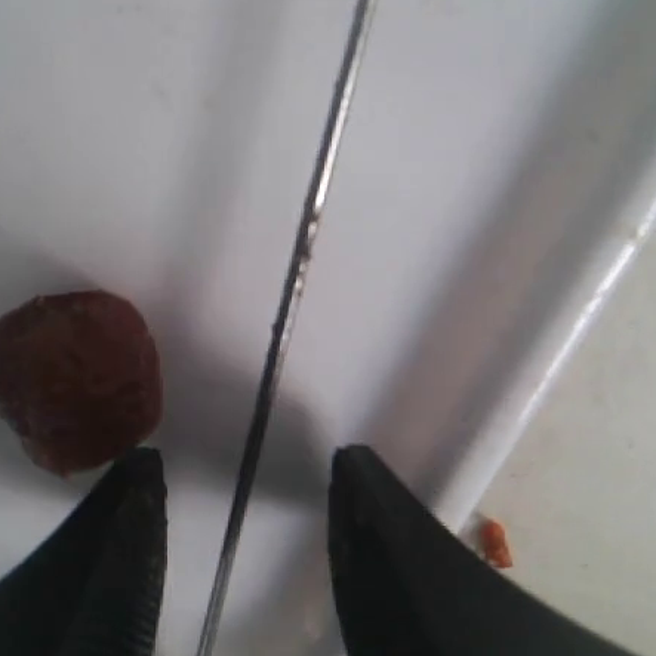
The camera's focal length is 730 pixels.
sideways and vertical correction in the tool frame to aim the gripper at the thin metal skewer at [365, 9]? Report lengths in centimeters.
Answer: Go 1.6 cm to the right and 7.6 cm up.
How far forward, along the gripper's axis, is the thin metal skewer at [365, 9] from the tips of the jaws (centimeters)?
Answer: 1.1 cm.
